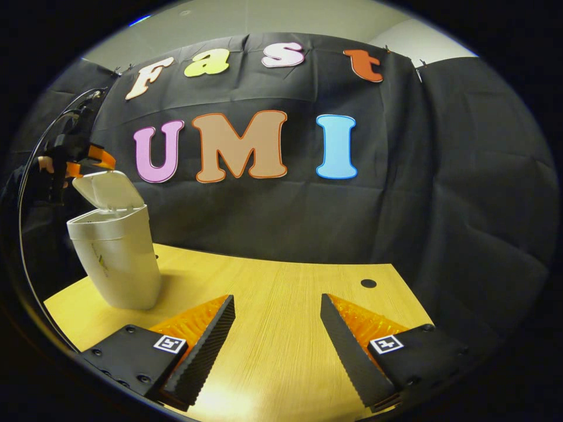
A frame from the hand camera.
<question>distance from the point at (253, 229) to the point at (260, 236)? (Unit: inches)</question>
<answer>~1.6 inches</answer>
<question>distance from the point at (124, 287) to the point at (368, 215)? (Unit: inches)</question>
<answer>~32.3 inches</answer>
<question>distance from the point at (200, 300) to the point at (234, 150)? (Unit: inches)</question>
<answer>~22.2 inches</answer>
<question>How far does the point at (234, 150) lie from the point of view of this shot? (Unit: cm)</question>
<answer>Estimated at 65.8 centimeters.</answer>
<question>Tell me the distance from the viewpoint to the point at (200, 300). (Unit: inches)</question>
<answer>Estimated at 16.0 inches.</answer>
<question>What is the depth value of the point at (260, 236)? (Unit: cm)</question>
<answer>Approximately 73.5 centimeters.</answer>
